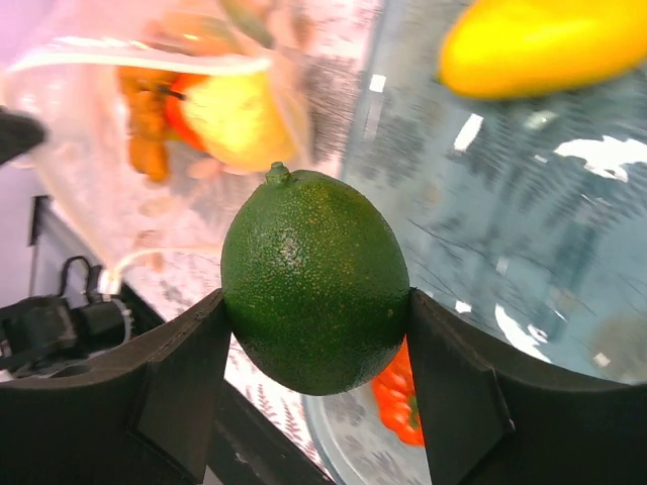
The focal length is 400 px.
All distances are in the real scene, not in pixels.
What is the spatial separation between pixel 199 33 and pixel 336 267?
0.962ft

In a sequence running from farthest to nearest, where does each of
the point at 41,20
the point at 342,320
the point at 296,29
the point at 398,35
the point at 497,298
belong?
the point at 41,20, the point at 296,29, the point at 398,35, the point at 497,298, the point at 342,320

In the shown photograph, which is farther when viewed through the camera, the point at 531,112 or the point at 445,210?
the point at 445,210

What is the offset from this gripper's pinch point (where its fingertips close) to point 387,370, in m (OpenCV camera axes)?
(0.042, 0.060, 0.106)

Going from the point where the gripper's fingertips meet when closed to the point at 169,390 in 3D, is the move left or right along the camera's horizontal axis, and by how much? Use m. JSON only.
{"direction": "left", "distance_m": 0.032}

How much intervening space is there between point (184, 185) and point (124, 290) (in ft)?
0.638

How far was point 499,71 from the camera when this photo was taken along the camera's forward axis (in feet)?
0.669

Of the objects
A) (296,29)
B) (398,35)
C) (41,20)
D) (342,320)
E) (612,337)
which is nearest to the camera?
(342,320)

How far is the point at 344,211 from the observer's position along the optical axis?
0.393 ft

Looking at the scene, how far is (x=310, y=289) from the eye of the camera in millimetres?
113

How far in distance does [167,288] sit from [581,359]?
42.2 centimetres

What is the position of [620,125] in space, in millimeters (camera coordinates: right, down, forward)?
(165, -68, 219)

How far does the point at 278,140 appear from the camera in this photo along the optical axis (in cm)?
27.5

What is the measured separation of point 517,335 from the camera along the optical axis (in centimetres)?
25.9

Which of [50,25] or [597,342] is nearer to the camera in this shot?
[597,342]

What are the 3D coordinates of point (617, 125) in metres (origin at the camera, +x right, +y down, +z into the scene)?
(0.164, -0.068, 0.220)

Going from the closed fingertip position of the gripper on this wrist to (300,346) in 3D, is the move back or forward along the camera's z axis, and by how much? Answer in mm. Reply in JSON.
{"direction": "back", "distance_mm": 31}

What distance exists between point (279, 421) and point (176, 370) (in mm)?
335

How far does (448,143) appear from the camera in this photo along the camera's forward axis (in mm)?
274

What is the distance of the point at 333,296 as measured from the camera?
11.4 cm

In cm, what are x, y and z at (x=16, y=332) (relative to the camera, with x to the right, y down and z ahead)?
(-32.0, 9.0, 40.9)

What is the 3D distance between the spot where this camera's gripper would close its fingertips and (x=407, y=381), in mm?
129

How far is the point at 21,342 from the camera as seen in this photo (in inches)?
16.04

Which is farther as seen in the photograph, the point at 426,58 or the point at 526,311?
the point at 426,58

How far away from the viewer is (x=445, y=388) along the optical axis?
0.098m

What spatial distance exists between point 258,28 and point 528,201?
0.280 m

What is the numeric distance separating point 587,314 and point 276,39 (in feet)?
1.059
